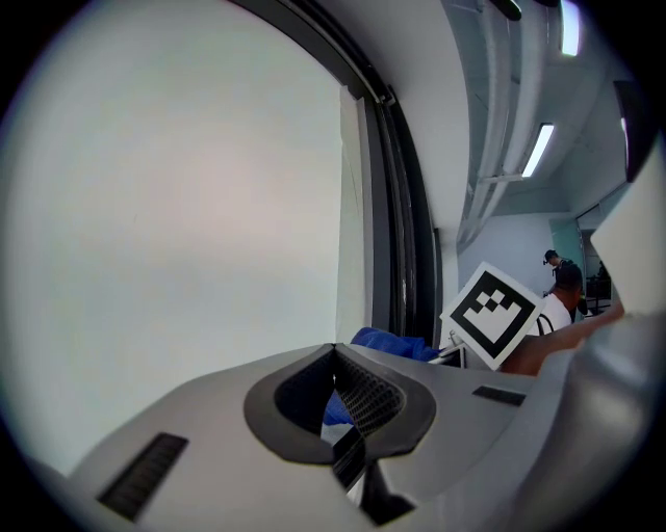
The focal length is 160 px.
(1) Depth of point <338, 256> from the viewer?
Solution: The photo places point <338, 256> at a depth of 24.9 cm.
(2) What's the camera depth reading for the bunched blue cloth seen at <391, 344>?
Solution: The bunched blue cloth seen at <391, 344> appears at a camera distance of 17.6 cm.
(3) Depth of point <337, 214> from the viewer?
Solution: Along the camera's viewing axis, point <337, 214> is 25.4 cm out.
